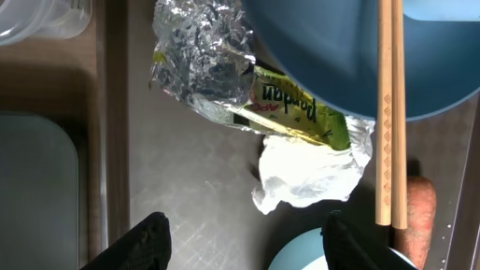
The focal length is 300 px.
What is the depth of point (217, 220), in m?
0.220
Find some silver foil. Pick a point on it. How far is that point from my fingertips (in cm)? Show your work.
Where the fingertips would meet: at (241, 227), depth ≈ 9.5 cm
Silver foil: at (203, 58), depth ≈ 18.7 cm
Ahead = object depth − fingertip depth = 18.7 − 9.5 = 9.2 cm
Right of the fingertips ≈ -2.4 cm
Down from the fingertips ≈ -7.2 cm
Distance = √(ahead² + right² + down²) = √(9.2² + (-2.4)² + (-7.2)²) = 11.9 cm
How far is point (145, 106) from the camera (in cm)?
19.6
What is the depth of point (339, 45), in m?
0.212
